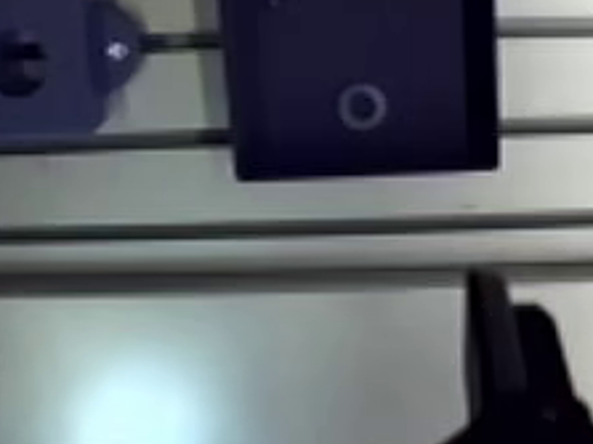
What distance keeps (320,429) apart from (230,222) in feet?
0.41

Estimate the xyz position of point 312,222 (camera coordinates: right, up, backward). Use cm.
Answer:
(0.8, 0.0, -52.6)

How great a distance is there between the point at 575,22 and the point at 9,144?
30.0 cm

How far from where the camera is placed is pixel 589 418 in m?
0.12

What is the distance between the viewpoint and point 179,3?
0.49 metres

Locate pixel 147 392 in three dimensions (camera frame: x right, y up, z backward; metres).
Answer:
(-0.083, -0.094, -0.559)

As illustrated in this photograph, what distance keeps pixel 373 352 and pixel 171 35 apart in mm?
195

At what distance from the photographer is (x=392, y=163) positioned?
0.49 metres

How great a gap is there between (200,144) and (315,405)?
15.4cm

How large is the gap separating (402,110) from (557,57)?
3.14 inches

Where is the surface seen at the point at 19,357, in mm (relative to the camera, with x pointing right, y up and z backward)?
(-156, -76, -557)

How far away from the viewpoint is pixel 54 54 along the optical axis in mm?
478

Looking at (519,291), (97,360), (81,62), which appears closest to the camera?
(81,62)

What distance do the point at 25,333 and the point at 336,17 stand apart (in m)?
0.24

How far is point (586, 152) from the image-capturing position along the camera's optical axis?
495 millimetres

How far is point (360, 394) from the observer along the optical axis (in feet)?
1.79

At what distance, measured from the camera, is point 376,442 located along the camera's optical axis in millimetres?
559

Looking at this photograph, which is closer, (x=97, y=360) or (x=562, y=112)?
(x=562, y=112)

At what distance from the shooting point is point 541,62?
0.48m

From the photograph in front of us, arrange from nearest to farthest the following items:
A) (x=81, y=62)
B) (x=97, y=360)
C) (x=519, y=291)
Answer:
1. (x=81, y=62)
2. (x=519, y=291)
3. (x=97, y=360)

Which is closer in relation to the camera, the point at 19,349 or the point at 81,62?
the point at 81,62

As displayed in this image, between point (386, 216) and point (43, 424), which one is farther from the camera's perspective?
point (43, 424)

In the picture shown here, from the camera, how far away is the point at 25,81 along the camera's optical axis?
0.50 m
